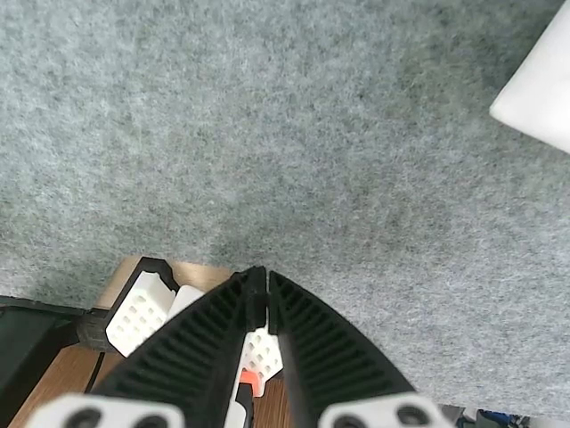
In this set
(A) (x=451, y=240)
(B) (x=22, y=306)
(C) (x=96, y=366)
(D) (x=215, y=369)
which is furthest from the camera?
(C) (x=96, y=366)

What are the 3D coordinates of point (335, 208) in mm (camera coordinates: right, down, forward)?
(20, -3, 192)

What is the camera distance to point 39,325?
25.6 centimetres

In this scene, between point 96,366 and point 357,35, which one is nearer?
point 357,35

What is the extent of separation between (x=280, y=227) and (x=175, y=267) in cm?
7.3

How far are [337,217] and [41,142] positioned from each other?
0.15 m

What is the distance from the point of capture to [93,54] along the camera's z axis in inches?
6.48

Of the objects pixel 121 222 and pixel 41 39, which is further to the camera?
pixel 121 222

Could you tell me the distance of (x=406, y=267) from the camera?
20.7cm

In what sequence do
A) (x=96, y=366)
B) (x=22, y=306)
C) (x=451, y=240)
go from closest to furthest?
(x=451, y=240)
(x=22, y=306)
(x=96, y=366)

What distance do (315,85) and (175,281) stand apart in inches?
5.70

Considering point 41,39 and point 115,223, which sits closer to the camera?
point 41,39

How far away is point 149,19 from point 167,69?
0.063 feet

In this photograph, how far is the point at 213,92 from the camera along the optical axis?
16.7cm

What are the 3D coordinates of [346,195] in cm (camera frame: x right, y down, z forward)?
(2.5, -0.9, 18.8)

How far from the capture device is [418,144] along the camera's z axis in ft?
0.56

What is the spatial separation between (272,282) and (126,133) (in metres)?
0.11

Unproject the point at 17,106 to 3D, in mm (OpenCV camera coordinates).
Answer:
(-125, -49, 182)

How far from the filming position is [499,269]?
20.2 cm

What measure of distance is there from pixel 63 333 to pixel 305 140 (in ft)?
0.69

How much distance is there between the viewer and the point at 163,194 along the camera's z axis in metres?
0.20

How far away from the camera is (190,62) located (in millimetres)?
161

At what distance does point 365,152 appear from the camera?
0.17 metres
